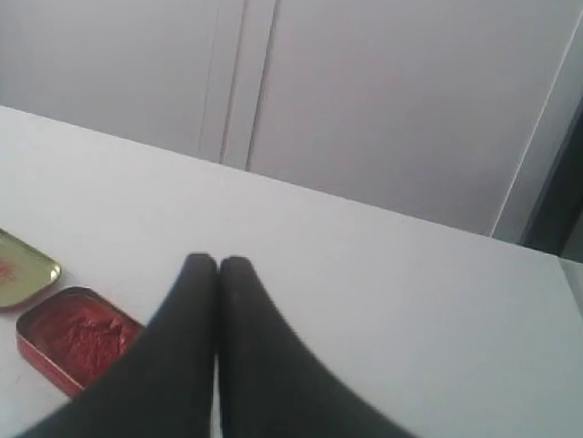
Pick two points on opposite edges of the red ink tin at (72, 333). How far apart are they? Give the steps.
Actual size ≈ 8.2 cm
Opposite edges: (37, 369), (105, 301)
Apparent size = √((105 - 37)² + (369 - 301)²) = 96 px
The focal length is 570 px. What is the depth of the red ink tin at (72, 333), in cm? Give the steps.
Distance = focal length · actual size / apparent size = 570 · 8.2 / 96 = 48.7 cm
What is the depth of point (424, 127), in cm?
93.6
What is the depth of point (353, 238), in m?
0.71
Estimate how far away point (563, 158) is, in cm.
86.3
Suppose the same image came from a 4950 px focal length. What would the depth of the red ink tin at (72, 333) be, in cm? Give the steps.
Distance = focal length · actual size / apparent size = 4950 · 8.2 / 96 = 422.8 cm
